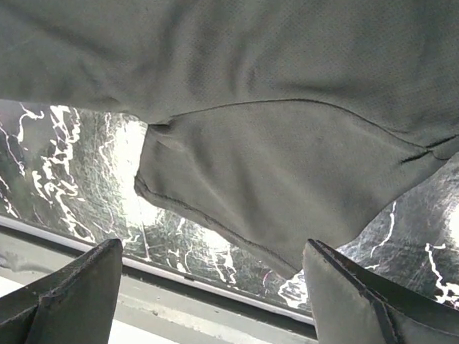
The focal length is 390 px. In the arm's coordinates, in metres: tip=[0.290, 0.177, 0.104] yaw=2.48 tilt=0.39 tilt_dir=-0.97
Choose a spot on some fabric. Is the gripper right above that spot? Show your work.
Fabric: at (306, 83)
Going straight down, the gripper lands at: (275, 117)
Gap right in the image: about 0.014 m
Gap up in the image: about 0.022 m
Image right, in the arm's axes = (cos(yaw), sin(yaw)) = (cos(2.48), sin(2.48)) = (-0.789, 0.614)
Image up, in the arm's axes = (-sin(yaw), cos(yaw)) = (-0.614, -0.789)
Move = gap right * image right + gap up * image up = 0.014 * (-0.789, 0.614) + 0.022 * (-0.614, -0.789) = (-0.025, -0.009) m
New position = tip + move = (0.290, 0.177) + (-0.025, -0.009) = (0.265, 0.168) m
Length of the move = sqrt((-0.025)^2 + (-0.009)^2) = 0.027 m
Lined up (within 0.02 m)? 0.027 >= 0.02, so no
